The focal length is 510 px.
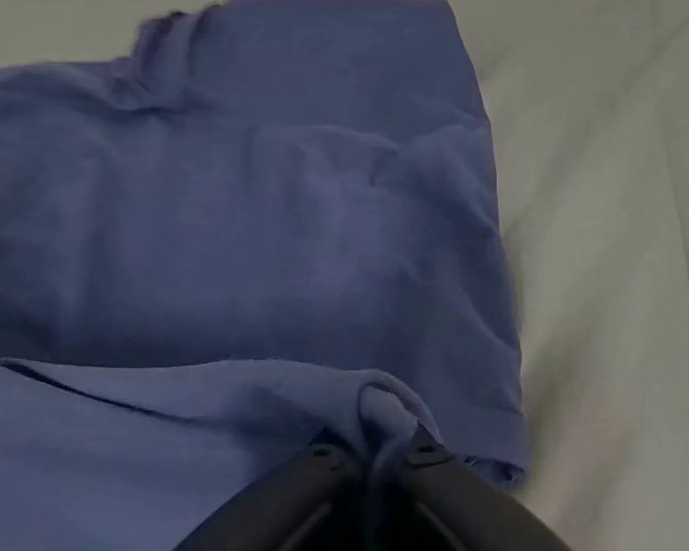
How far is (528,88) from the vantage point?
0.884ft

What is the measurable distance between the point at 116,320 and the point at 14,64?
28.3cm

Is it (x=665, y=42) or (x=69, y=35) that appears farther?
(x=69, y=35)

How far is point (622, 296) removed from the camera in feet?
0.661

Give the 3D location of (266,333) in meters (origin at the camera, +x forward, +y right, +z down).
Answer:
(0.195, -0.030, 0.023)

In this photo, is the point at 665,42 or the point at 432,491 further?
the point at 665,42

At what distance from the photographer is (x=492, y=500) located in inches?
3.08

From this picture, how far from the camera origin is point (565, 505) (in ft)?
0.538

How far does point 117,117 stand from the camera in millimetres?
247

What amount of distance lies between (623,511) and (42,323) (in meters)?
0.249

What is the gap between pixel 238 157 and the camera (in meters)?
0.227

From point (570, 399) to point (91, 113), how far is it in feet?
0.902

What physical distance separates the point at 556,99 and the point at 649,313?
13.8 cm

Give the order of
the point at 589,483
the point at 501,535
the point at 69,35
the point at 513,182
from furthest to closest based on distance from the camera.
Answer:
the point at 69,35
the point at 513,182
the point at 589,483
the point at 501,535

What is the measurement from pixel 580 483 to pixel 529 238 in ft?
0.359

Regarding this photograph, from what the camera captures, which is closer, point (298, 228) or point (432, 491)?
point (432, 491)

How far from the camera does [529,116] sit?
25.8 cm

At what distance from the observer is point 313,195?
0.705 ft

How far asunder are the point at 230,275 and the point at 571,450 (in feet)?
0.497

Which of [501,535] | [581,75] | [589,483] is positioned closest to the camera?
[501,535]

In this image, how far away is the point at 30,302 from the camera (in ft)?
0.671

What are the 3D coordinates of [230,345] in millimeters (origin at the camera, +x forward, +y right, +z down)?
(194, -44, 28)

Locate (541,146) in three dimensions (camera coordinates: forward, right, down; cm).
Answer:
(24.6, 10.4, -6.7)
